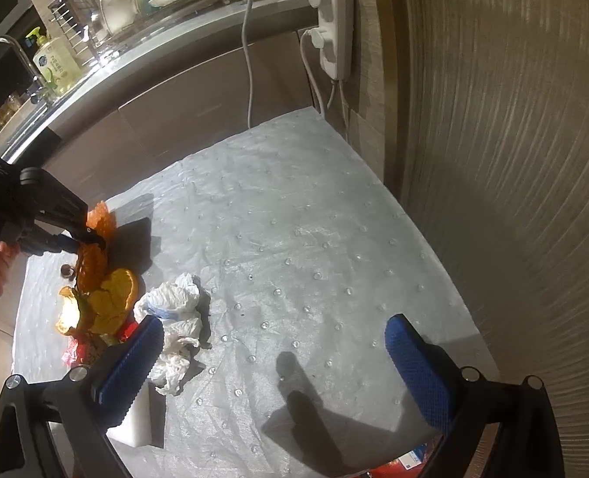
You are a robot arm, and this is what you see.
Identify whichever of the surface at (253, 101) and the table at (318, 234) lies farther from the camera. The surface at (253, 101)
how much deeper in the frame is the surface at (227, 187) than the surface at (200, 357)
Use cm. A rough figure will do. About 10cm
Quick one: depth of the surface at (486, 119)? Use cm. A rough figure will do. About 13cm
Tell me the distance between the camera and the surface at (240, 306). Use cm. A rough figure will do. About 21cm
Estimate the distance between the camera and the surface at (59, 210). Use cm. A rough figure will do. About 19cm
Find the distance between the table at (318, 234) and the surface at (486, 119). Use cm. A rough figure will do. About 16cm
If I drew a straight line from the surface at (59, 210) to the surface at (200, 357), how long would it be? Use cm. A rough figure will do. About 20cm
